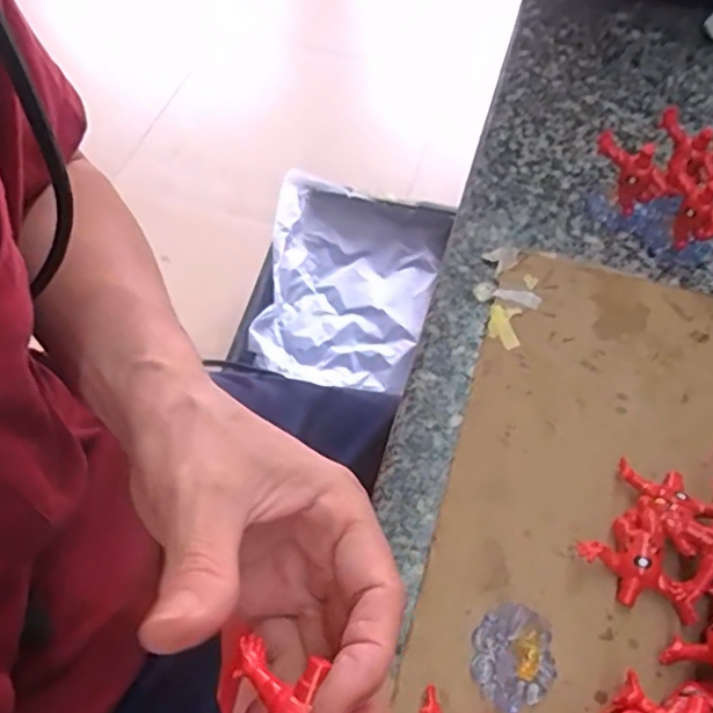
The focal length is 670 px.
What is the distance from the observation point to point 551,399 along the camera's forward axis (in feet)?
1.047

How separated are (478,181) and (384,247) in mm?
763

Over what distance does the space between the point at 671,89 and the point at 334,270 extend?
721mm

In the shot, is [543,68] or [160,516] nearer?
[160,516]

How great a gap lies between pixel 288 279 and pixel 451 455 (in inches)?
33.31

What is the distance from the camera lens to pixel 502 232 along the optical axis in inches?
15.31

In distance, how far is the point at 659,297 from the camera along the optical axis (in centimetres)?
35.4

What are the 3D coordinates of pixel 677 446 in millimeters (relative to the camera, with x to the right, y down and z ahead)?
(149, 42, 306)

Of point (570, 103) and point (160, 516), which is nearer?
point (160, 516)

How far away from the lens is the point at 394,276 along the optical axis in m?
1.138

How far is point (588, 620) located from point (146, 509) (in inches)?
6.95

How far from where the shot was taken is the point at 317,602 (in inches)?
8.74

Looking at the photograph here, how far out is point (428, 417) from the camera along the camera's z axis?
12.51 inches

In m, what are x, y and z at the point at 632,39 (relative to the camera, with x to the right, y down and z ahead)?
(0.202, -0.229, 0.502)

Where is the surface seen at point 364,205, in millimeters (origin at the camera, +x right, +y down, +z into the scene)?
(16, -260, 1194)

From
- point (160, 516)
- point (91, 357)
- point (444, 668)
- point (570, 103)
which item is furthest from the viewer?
point (570, 103)

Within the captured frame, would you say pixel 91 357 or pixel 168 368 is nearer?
pixel 168 368

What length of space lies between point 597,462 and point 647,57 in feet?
1.110

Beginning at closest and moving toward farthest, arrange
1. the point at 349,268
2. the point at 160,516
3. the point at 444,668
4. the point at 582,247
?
the point at 160,516
the point at 444,668
the point at 582,247
the point at 349,268

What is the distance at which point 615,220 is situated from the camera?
0.395 metres

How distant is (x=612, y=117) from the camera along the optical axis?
453mm

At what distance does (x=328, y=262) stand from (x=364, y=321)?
14.0cm

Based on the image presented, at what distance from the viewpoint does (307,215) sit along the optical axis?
1181mm
